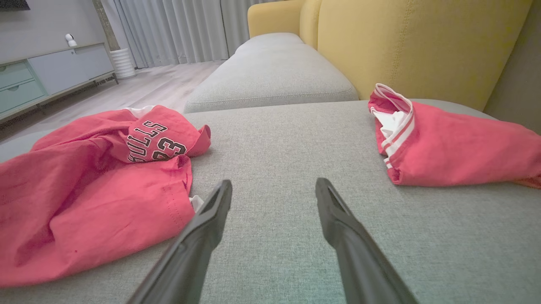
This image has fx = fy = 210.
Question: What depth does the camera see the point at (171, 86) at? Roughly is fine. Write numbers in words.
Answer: eight feet

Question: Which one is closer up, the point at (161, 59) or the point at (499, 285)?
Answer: the point at (499, 285)

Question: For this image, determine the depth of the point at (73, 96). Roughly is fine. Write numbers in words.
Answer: eight feet

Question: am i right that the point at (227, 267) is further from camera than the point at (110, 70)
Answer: no

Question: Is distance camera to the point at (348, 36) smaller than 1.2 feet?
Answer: no

